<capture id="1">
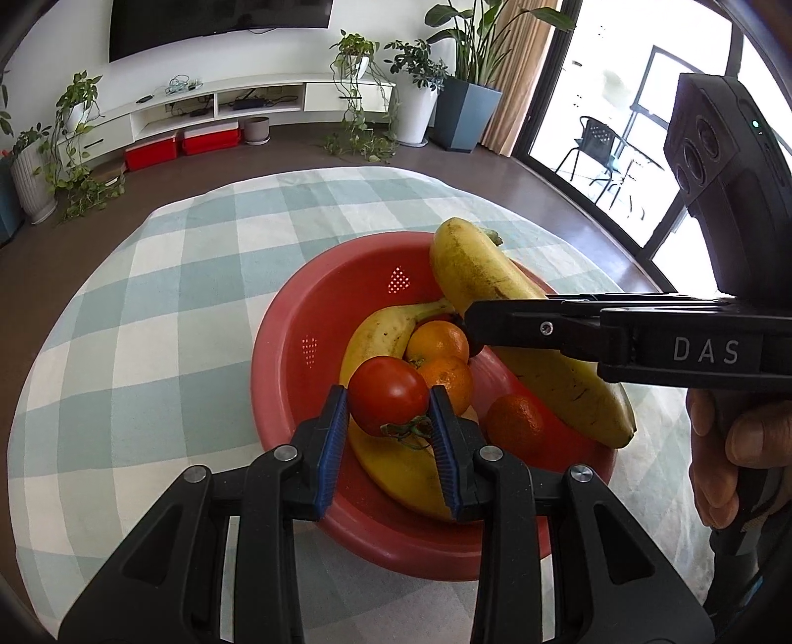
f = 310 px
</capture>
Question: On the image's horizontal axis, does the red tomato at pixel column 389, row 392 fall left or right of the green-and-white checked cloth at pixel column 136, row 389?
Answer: right

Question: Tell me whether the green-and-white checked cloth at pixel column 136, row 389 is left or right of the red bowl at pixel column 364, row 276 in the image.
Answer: left

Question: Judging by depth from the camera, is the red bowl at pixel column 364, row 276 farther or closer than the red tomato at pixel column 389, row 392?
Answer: farther

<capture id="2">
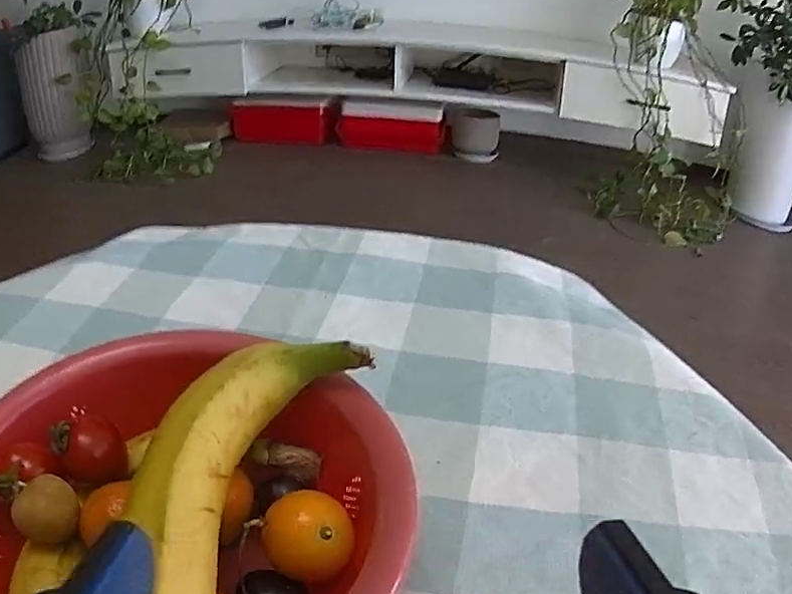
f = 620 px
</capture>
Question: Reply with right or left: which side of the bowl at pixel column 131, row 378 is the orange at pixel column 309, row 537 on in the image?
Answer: right

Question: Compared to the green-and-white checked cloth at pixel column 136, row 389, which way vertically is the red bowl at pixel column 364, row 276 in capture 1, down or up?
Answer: up

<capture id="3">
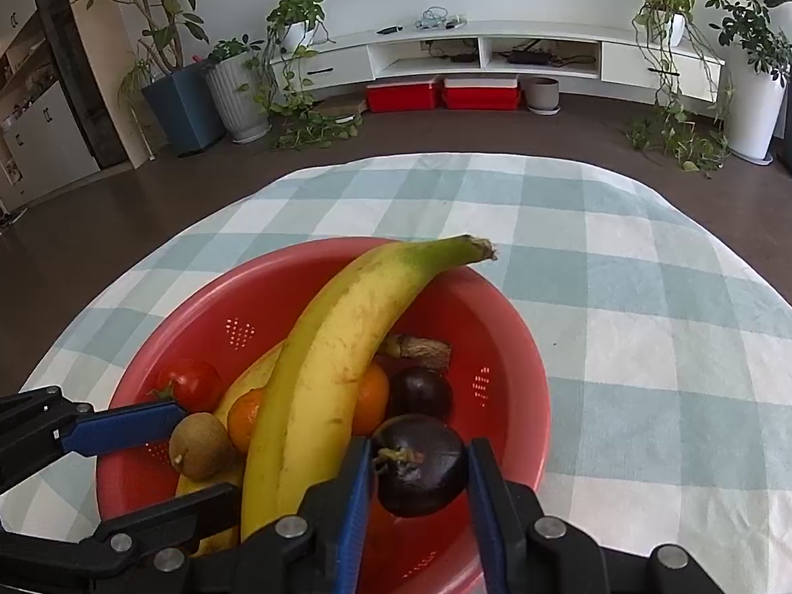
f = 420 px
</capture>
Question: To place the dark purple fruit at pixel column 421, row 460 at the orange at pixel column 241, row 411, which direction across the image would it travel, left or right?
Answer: left

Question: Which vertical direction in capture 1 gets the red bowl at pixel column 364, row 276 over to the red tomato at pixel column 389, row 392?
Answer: down

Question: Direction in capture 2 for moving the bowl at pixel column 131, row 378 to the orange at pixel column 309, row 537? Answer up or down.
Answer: down

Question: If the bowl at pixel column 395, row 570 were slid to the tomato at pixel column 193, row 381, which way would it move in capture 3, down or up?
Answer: up

